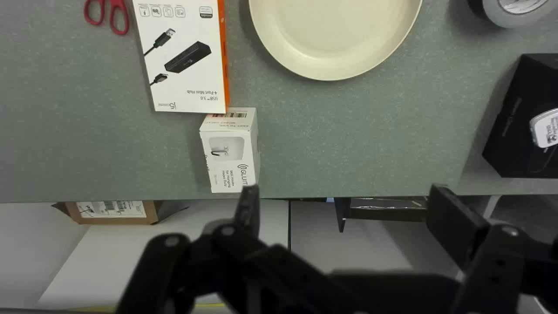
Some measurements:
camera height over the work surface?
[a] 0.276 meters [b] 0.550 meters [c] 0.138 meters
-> b
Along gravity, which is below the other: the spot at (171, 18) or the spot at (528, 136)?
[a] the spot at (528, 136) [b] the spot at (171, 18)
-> b
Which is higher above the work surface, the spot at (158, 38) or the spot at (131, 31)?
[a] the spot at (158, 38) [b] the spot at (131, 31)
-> a
